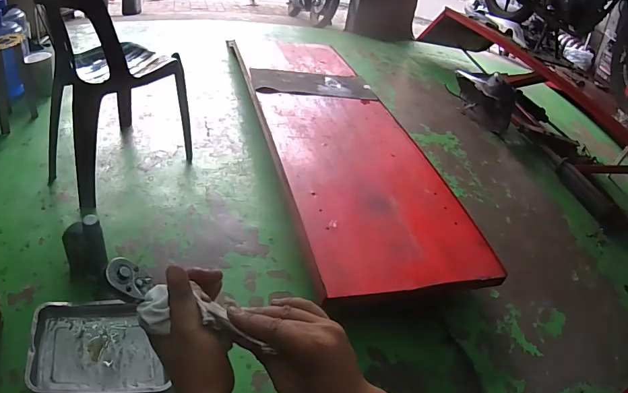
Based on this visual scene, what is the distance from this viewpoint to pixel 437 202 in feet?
4.553

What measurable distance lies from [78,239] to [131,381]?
0.378m

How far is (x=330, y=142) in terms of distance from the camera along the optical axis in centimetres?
154.5

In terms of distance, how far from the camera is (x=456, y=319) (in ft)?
3.824

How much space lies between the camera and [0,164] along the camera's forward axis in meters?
1.335

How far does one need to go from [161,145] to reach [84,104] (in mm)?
495

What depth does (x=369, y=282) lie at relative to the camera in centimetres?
100.7

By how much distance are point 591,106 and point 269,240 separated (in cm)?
176.4

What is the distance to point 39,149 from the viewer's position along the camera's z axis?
1.411 metres

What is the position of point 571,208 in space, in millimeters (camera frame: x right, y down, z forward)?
(1316, 38, 1818)

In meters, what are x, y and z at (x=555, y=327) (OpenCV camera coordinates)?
(0.866, 0.433, 1.228)

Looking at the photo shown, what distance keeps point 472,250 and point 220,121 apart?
1.200 m

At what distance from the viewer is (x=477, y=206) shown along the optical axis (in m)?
1.669

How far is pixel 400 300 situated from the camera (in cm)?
118.3

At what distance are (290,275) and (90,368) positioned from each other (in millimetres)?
607

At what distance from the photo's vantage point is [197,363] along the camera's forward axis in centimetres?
33.2

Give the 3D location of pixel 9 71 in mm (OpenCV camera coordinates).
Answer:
(-1313, -588, 1416)
